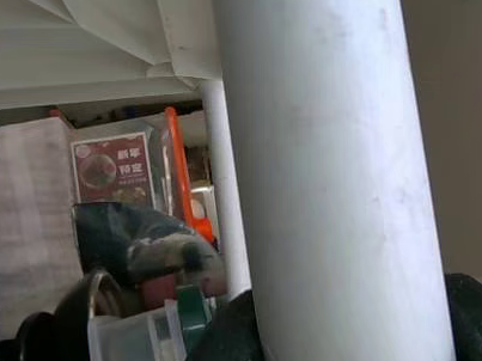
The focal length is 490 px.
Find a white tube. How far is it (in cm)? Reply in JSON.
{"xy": [351, 304], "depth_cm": 6.7}
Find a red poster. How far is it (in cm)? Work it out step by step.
Pixel: (111, 169)
Edges: (77, 178), (149, 169)
Span in the image = sqrt((149 - 77)^2 + (178 - 169)^2) = 73 px
Actual span ≈ 15.6 cm
Distance = focal length * actual span / span in the image = 490 * 15.6 / 73 = 104.7 cm
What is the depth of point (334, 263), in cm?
6.8
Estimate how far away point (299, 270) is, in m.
0.070
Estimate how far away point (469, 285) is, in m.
0.081
